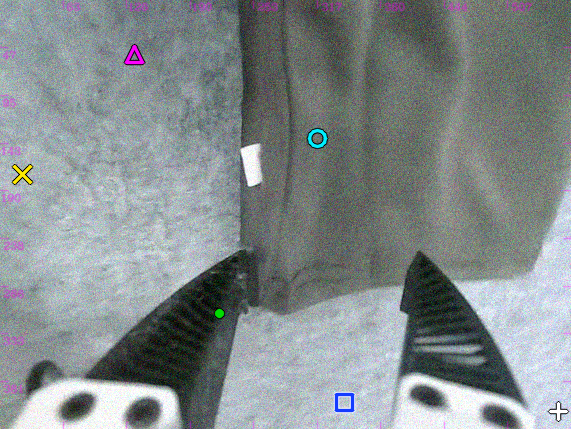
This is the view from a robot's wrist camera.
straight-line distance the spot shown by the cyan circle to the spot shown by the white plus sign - 361 millimetres
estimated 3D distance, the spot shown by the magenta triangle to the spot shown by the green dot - 92 millimetres
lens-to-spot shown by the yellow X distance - 142 millimetres
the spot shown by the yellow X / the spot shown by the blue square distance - 212 millimetres
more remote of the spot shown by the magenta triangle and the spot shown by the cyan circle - the spot shown by the cyan circle
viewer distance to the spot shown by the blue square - 249 millimetres
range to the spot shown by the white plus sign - 351 millimetres
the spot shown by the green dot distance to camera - 105 millimetres
